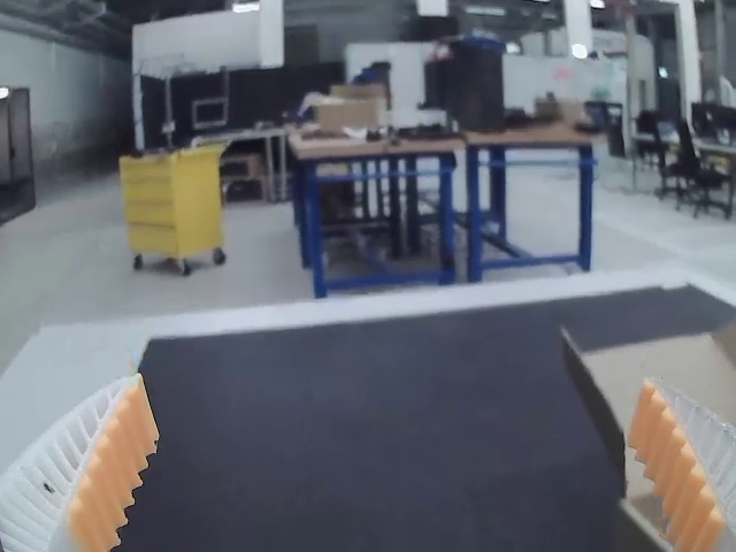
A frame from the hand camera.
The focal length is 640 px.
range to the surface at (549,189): 307.7in
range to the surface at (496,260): 150.4in
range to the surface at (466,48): 123.3in
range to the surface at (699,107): 279.3in
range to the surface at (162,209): 183.9in
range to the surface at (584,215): 143.6in
